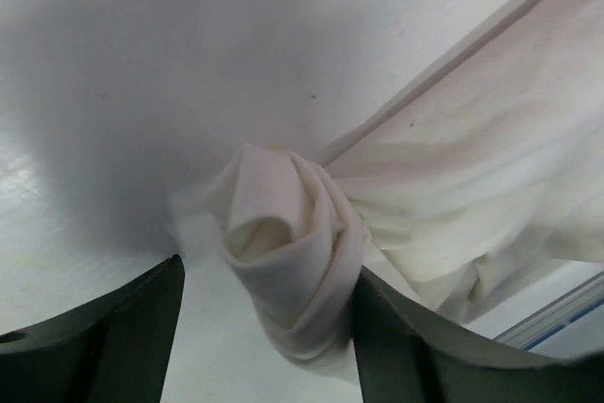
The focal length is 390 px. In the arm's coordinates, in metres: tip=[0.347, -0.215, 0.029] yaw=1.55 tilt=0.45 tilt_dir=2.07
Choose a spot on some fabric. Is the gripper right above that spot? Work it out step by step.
Fabric: pixel (475, 190)
Spot straight below the gripper: (265, 270)
Gap right in the image ≈ 0.085 m
Gap up in the image ≈ 0.022 m
Image right, in the arm's axes = (cos(yaw), sin(yaw)) = (cos(1.55), sin(1.55)) = (0.021, 1.000)
Image up, in the arm's axes = (-sin(yaw), cos(yaw)) = (-1.000, 0.021)
Move = gap right * image right + gap up * image up = 0.085 * (0.021, 1.000) + 0.022 * (-1.000, 0.021) = (-0.020, 0.085) m
New position = tip + move = (0.347, -0.215) + (-0.020, 0.085) = (0.327, -0.130) m
Distance to move = sqrt((-0.020)^2 + 0.085^2) = 0.087 m
Lined up (within 0.02 m)? 0.087 >= 0.02, so no
